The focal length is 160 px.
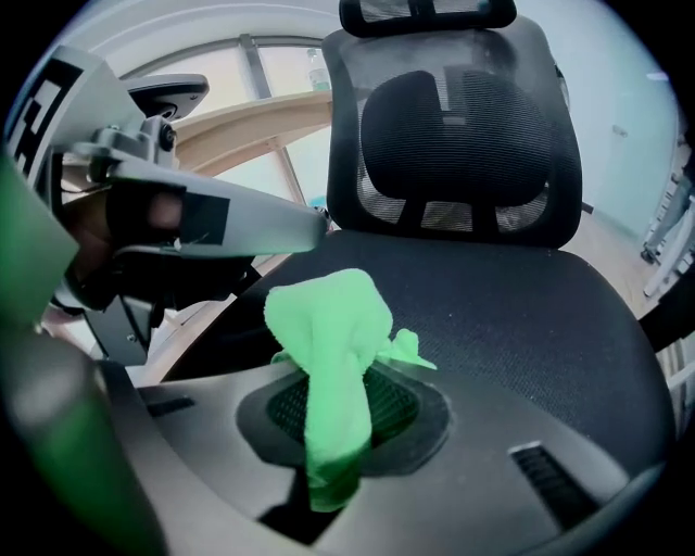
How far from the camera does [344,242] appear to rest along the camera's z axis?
0.279 m

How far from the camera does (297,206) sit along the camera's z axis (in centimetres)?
7.9

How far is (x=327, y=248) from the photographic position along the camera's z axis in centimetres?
26.8

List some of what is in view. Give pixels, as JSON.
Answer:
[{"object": "seat", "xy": [521, 315]}, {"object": "green cloth", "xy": [326, 327]}]

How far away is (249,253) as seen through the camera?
6.8 centimetres

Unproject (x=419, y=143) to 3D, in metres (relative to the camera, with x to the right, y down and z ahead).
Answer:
(0.120, -0.216, 0.219)

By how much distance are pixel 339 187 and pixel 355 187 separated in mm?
32

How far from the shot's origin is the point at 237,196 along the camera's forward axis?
0.054 m

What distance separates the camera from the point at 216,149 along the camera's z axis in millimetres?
264

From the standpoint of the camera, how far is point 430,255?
225 mm

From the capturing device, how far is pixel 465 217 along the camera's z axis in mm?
289

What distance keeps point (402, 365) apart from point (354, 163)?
317mm

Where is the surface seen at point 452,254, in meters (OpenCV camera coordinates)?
(0.154, -0.027, 0.217)

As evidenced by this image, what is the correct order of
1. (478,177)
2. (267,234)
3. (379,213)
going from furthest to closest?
(379,213) → (478,177) → (267,234)

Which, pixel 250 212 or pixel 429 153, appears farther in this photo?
pixel 429 153

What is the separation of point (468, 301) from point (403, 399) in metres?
0.129

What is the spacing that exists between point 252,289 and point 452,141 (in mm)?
371

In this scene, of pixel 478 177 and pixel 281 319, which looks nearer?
pixel 281 319
